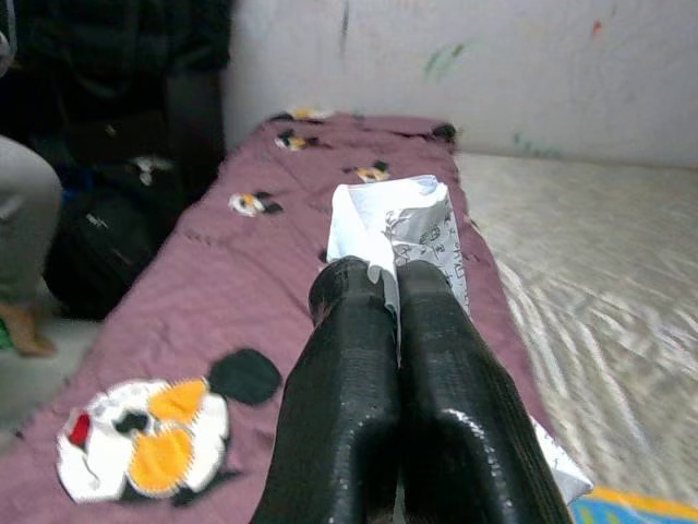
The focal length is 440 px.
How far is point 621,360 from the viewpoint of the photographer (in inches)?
25.08

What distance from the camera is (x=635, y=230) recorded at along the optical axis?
39.33 inches

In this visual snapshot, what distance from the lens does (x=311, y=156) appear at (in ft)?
3.897

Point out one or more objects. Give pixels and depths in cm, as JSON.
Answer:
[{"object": "crumpled white printed paper", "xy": [404, 224], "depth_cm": 11.9}]

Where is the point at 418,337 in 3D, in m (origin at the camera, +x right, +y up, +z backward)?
(0.011, -0.012, -0.070)

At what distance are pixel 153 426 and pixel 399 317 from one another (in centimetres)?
48.7

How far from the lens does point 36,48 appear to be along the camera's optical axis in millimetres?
1007

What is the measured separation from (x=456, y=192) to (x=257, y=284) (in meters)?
0.561

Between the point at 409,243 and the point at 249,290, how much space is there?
61.0 cm

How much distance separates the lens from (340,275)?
0.088 m

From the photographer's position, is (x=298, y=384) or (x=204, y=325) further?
(x=204, y=325)

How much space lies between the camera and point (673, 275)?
84.3 centimetres

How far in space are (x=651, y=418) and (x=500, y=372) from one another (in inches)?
24.75

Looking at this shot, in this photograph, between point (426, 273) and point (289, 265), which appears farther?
point (289, 265)

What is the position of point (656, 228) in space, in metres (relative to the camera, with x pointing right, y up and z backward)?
(0.706, 0.068, -1.011)

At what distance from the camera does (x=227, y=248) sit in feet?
2.658

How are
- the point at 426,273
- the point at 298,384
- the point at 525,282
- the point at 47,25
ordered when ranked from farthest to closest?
the point at 47,25 → the point at 525,282 → the point at 426,273 → the point at 298,384

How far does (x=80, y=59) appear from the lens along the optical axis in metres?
1.005
